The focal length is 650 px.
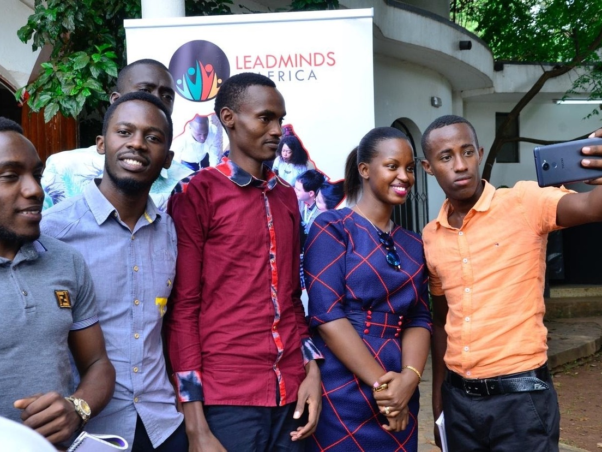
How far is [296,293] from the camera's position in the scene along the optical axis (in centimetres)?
239

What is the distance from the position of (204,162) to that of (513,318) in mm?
1864

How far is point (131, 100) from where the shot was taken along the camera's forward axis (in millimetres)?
2190

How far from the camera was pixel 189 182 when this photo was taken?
231 centimetres

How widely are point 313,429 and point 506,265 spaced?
92cm

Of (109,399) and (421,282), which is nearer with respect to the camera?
(109,399)

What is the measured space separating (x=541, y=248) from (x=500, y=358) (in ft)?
1.45

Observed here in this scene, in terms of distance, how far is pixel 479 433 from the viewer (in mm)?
2355

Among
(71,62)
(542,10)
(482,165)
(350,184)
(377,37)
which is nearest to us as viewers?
(350,184)

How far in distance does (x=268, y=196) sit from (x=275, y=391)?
27.1 inches

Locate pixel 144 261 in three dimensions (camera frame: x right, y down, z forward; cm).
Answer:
(-51, 11, 209)

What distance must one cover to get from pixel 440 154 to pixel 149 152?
1.10 m

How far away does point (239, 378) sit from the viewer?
2.12m

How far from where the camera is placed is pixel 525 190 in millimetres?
2433

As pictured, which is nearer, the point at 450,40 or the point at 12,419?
the point at 12,419

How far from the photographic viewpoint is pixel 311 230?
2493 mm

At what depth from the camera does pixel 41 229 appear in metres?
2.02

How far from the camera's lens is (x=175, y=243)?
2209 mm

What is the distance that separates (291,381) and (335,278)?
1.34 ft

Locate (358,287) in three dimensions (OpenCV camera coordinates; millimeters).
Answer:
(211, 225, 2365)

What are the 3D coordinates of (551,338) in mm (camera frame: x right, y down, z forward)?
(3024, 1352, 7815)

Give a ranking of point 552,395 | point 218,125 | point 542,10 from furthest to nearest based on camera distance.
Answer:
point 542,10 → point 218,125 → point 552,395

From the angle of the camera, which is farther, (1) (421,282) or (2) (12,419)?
(1) (421,282)
